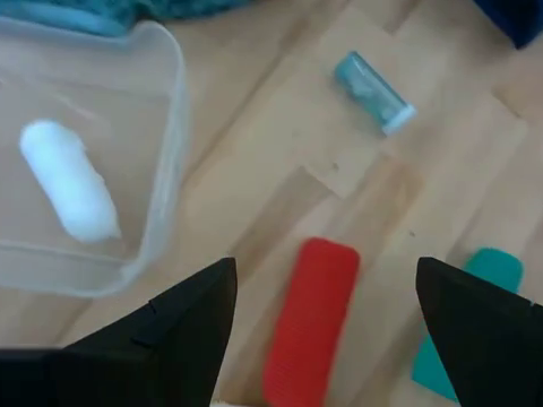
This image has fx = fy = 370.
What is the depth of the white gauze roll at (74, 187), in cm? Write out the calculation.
Actual span ≈ 8.2 cm
Opposite edges: (37, 121), (103, 239)
Span in pixels = √((103 − 37)² + (239 − 121)²) = 135 px
Distance from the camera = focal length × actual span ÷ span in pixels = 370 × 8.2 ÷ 135 = 22.5 cm
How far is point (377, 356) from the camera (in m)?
0.24
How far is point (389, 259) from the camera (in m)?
0.26
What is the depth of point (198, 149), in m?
0.26
